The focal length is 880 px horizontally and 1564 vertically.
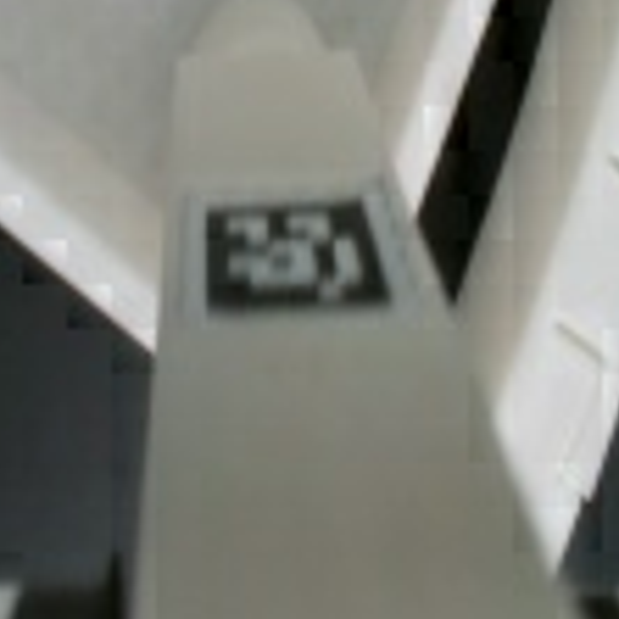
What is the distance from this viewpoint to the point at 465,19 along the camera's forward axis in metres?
0.156

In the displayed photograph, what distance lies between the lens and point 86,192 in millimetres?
169

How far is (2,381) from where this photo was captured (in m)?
0.193

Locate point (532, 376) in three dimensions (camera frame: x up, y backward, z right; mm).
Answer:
(-7, -173, 43)

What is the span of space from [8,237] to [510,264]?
10.5cm

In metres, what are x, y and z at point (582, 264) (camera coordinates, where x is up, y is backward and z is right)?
(0.005, -0.168, 0.051)

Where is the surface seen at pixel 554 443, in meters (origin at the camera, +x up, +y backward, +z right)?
(-0.014, -0.176, 0.047)

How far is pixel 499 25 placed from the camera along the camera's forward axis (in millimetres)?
186

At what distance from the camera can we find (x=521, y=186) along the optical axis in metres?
0.183

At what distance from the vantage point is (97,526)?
0.203 m

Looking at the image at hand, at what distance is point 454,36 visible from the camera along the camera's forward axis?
157 mm

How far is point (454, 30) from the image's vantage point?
157 mm

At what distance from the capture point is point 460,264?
0.649 feet

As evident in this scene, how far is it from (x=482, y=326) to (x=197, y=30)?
0.068 m
